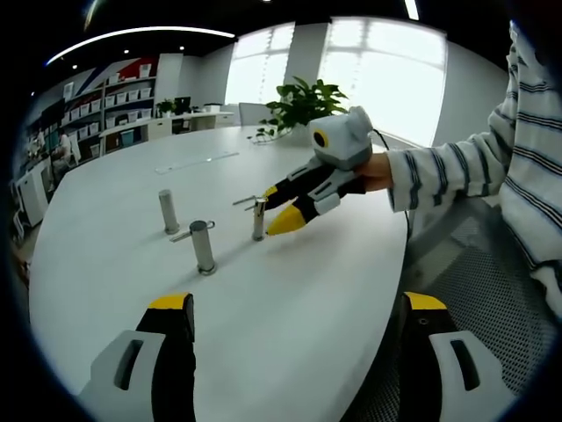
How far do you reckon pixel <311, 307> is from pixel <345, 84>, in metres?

They're about 2.787 m apart.

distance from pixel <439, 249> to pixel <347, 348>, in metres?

Around 0.235 m.

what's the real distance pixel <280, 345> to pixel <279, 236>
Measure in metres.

It comes to 0.166 m.

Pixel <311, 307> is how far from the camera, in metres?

Depth: 0.187 m.

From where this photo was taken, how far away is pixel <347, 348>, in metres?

0.146 m or so.

